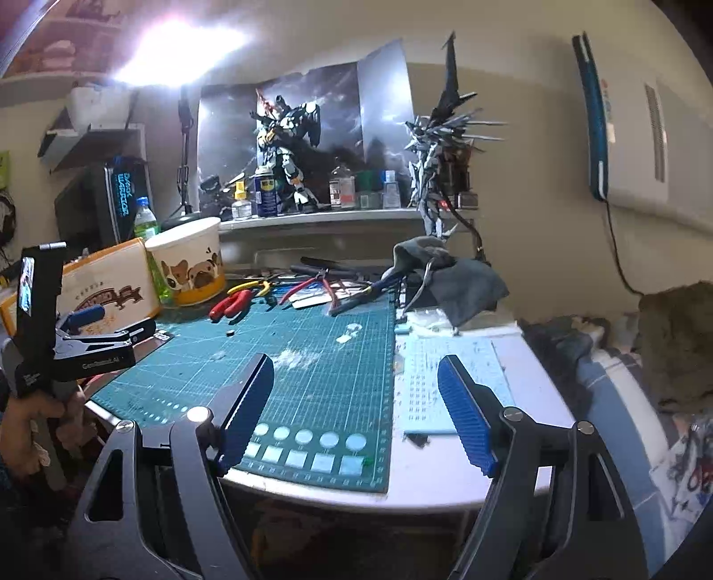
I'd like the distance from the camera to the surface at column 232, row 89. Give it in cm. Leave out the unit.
55.4
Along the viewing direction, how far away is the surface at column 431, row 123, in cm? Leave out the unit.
38.4
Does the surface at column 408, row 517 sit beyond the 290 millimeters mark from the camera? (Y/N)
N.
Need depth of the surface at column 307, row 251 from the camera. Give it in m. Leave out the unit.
0.644
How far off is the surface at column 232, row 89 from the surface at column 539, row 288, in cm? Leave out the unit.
101.8
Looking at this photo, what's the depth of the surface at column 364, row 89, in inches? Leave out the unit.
21.3
